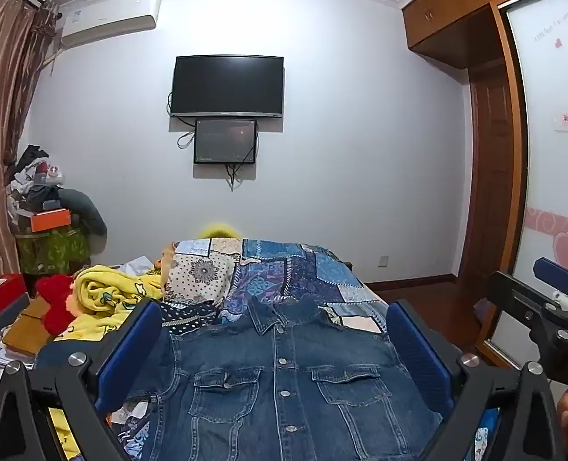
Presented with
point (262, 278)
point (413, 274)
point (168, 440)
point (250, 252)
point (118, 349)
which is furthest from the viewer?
point (413, 274)

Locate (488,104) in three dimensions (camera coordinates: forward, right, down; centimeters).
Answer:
(156.7, 169.8, -102.2)

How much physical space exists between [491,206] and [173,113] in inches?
95.62

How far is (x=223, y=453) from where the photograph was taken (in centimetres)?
26.0

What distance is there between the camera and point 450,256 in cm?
215.7

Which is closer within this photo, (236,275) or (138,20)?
(236,275)

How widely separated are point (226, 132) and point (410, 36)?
169.8cm

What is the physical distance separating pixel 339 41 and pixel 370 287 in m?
1.903

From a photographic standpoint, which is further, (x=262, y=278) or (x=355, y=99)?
(x=355, y=99)

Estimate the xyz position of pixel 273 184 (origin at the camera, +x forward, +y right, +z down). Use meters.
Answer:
(1.761, -0.071, -0.301)

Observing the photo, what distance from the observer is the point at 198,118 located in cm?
153.6

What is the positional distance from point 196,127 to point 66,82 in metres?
1.226

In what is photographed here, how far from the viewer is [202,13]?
4.560 ft

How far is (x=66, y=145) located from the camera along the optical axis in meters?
1.425

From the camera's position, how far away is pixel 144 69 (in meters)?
1.426

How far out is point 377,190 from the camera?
1.890 meters

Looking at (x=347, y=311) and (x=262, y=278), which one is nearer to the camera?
(x=347, y=311)

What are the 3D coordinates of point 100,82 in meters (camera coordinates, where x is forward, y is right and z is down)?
(1.380, -1.298, -1.056)

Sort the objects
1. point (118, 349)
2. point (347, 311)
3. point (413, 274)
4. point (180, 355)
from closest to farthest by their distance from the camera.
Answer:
point (118, 349)
point (180, 355)
point (347, 311)
point (413, 274)

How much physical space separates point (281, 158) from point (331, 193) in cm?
42.4

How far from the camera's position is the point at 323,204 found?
184.7 centimetres

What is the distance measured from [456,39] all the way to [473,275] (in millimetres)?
1889

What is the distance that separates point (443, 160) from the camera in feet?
6.334
